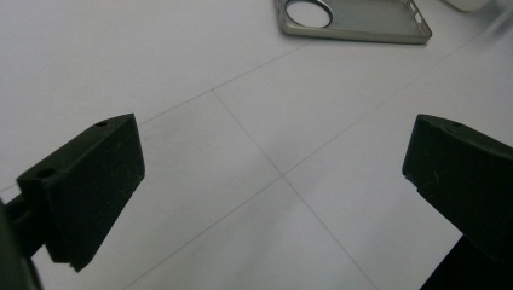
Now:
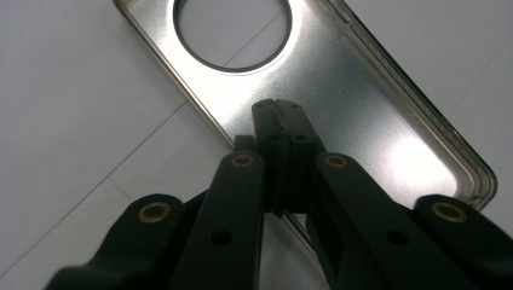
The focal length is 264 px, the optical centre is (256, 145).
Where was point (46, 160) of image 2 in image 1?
[188, 78]
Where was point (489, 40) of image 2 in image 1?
[411, 77]
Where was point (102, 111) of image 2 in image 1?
[216, 66]
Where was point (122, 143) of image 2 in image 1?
[223, 79]
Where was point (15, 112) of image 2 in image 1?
[179, 59]
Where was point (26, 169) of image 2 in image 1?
[178, 80]
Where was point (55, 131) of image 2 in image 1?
[194, 69]
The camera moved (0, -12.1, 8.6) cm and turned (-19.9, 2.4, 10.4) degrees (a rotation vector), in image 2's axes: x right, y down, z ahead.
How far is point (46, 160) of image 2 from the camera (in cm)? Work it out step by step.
Match in image 1: (188, 78)
Lens distortion: small
Without the rotation = (188, 78) rotated by (19.9, -2.4, -10.4) degrees = (142, -17)
Disparity in y = -17 − 160 = -177 px
Pixels from centre = -17 − 145 = -162 px
Depth = (focal length × move down − pixels from centre × move ahead) ÷ disparity = (264 × (-12.1) − (-162) × 8.6) ÷ (-177) = (-3194.4 − (-1393.2)) ÷ (-177) = -1801.2 ÷ (-177) = 10.2 cm
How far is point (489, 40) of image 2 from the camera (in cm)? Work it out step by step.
Match in image 1: (411, 77)
Lens distortion: small
Without the rotation = (411, 77) rotated by (19.9, -2.4, -10.4) degrees = (398, -65)
Disparity in y = -65 − 40 = -105 px
Pixels from centre = -65 − 145 = -210 px
Depth = (focal length × move down − pixels from centre × move ahead) ÷ disparity = (264 × (-12.1) − (-210) × 8.6) ÷ (-105) = (-3194.4 − (-1806)) ÷ (-105) = -1388.4 ÷ (-105) = 13.2 cm
